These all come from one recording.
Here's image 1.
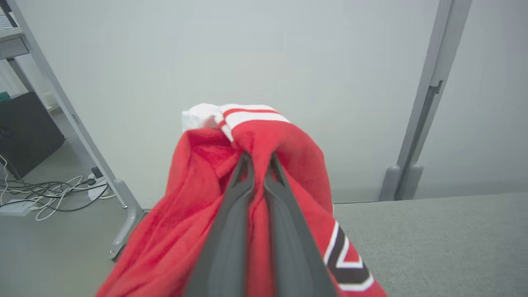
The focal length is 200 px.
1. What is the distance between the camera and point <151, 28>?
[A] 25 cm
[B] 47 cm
[B] 47 cm
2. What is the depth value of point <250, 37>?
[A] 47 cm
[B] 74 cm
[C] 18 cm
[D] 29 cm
[A] 47 cm
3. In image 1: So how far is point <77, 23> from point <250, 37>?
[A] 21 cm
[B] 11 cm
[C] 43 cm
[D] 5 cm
[C] 43 cm
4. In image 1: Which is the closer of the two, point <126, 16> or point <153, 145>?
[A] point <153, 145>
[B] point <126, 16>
[B] point <126, 16>
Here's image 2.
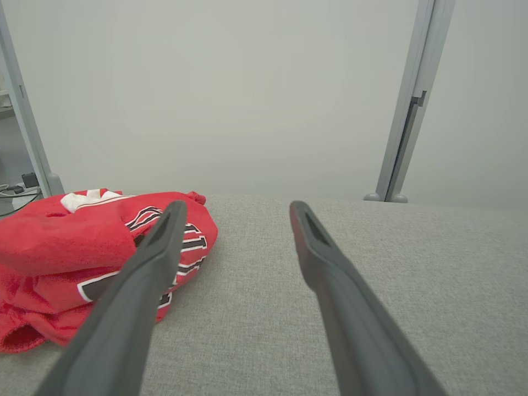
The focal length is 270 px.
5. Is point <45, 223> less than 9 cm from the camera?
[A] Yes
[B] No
[B] No
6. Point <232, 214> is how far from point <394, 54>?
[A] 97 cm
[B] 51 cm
[B] 51 cm
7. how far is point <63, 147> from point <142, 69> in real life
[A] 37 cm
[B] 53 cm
[A] 37 cm
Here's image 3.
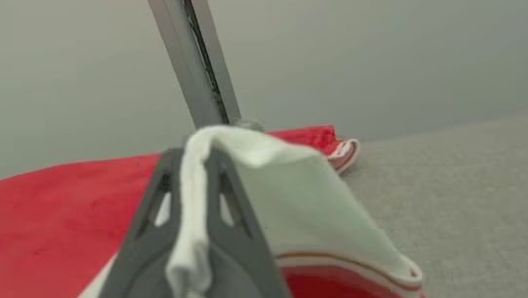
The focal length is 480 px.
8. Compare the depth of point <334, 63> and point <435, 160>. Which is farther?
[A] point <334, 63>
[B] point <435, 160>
[A] point <334, 63>
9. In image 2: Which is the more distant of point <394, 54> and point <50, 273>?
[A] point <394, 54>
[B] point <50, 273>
[A] point <394, 54>
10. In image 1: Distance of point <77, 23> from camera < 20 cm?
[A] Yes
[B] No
[B] No
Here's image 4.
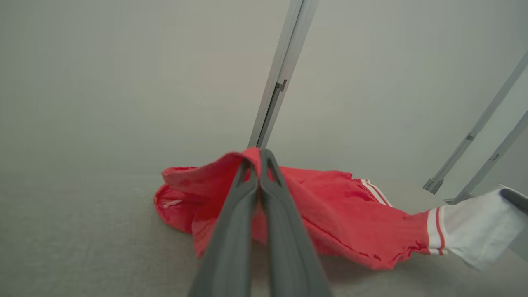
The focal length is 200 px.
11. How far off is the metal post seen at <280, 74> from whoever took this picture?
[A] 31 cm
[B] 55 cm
[B] 55 cm
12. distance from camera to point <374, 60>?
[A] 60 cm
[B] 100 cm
[A] 60 cm
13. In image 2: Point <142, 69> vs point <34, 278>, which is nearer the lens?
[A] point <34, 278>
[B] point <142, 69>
[A] point <34, 278>
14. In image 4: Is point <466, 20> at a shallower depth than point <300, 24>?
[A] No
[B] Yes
[A] No
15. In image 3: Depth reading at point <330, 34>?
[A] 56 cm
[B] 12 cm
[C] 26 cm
[A] 56 cm
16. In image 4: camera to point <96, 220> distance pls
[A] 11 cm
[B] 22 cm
[B] 22 cm
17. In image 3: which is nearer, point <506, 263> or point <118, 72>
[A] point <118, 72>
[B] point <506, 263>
[B] point <506, 263>
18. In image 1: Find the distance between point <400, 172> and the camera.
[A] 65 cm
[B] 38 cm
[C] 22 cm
[A] 65 cm
